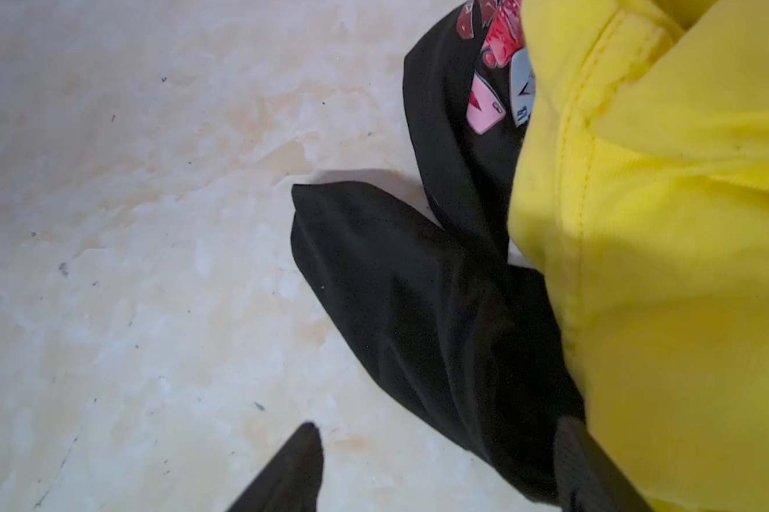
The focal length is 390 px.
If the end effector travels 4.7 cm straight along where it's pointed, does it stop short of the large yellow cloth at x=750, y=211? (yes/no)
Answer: no
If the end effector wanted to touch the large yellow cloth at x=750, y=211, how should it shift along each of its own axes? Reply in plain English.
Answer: The fingertips will meet the large yellow cloth at x=750, y=211 after a gripper-frame move of 0.082 m right, 0.045 m up and 0.030 m forward.
